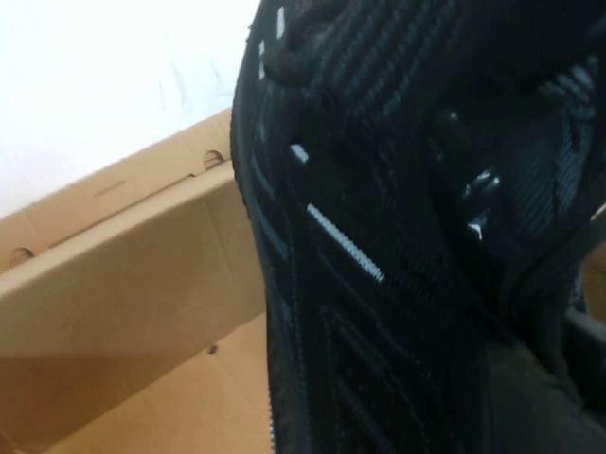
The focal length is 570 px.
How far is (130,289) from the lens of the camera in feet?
1.145

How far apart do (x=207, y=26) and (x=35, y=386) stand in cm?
32.5

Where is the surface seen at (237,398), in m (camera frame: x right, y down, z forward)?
(-0.042, 0.106, 0.383)

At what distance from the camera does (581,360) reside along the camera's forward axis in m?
0.090

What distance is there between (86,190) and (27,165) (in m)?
0.053

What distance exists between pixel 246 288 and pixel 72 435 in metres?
0.149

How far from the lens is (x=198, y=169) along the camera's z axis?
549 mm

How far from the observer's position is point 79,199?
1.657ft

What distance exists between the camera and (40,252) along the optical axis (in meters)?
0.497

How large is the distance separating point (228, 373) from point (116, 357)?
7.5 centimetres

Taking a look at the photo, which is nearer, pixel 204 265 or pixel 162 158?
pixel 204 265

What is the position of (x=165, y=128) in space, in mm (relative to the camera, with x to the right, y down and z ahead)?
(-123, -103, 529)

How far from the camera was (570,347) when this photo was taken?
94 mm

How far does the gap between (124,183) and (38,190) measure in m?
0.071

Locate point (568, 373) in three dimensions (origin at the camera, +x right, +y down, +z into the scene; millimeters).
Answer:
(41, 21, 89)

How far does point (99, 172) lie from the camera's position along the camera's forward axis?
510mm

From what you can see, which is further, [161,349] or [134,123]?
[134,123]

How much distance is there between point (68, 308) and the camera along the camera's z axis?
0.331 meters

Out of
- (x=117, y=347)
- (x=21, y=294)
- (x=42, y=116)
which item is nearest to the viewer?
(x=21, y=294)

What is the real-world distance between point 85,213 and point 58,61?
0.131 m

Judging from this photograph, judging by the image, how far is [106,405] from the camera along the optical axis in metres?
0.386

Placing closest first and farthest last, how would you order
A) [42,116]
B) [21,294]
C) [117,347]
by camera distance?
[21,294], [117,347], [42,116]

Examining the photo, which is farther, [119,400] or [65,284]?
[119,400]
